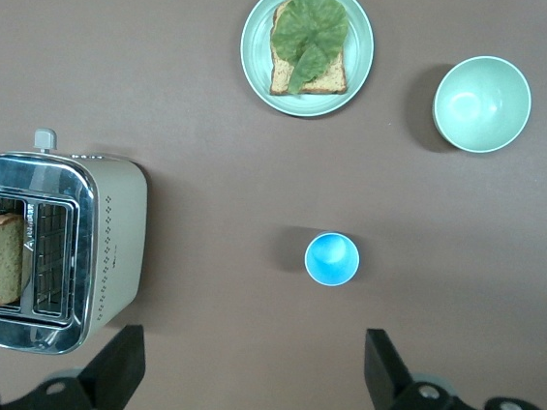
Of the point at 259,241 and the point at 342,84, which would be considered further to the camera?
the point at 259,241

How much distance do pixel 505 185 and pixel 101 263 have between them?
0.61m

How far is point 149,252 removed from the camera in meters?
0.64

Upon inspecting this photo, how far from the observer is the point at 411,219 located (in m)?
0.60

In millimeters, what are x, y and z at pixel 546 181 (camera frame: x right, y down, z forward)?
(434, -38, 584)

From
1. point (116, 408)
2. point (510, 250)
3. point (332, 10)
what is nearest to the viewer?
point (116, 408)

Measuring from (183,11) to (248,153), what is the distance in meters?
0.24

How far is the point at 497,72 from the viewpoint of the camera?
1.766ft

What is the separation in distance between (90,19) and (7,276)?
411 mm

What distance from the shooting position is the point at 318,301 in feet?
2.06

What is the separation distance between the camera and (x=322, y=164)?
603 mm

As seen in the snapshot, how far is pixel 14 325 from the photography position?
1.554 feet

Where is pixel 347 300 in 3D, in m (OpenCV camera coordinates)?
(0.123, 0.159, 0.624)

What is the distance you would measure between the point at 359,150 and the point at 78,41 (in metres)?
0.48

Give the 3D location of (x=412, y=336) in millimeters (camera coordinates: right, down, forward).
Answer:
(235, 222, 623)

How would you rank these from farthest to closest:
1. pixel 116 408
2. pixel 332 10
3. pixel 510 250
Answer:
pixel 510 250
pixel 332 10
pixel 116 408

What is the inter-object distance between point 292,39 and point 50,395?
55.0cm

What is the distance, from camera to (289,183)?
610 mm

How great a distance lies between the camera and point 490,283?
60.6 cm

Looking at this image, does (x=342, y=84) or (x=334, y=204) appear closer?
(x=342, y=84)

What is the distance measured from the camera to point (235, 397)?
2.145 feet

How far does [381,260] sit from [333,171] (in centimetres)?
16.7
